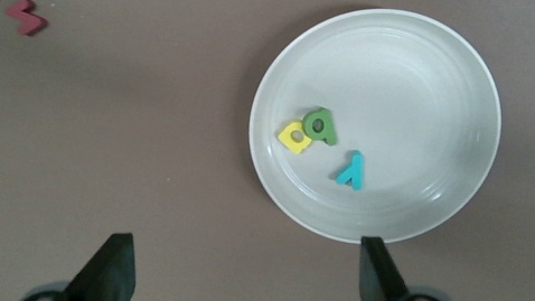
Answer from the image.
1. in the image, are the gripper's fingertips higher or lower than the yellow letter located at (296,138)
Lower
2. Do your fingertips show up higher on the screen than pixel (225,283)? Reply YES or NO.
YES
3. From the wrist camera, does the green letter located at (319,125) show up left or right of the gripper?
Right
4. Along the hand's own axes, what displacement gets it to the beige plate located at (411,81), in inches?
Right by 4.7 inches, up by 1.8 inches and forward by 7.6 inches
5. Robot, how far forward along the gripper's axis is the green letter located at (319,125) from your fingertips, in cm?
19.8 centimeters
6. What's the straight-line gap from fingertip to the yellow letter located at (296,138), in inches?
8.1 inches
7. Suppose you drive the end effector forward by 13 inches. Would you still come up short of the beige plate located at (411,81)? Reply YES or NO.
NO
